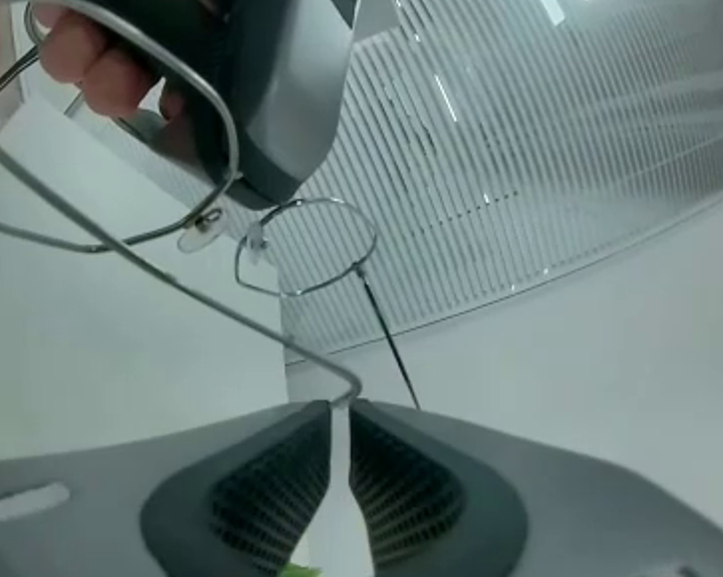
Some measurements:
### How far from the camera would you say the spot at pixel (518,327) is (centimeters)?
Roughly 62.4 centimeters

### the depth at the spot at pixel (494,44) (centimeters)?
Roughly 44.9 centimeters

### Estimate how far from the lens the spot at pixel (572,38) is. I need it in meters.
Roughly 0.417 meters

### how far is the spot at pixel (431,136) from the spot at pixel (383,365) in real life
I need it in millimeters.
Roughly 510 millimeters

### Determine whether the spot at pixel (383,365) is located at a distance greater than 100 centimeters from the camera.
No

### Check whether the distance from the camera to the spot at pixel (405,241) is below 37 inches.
Yes

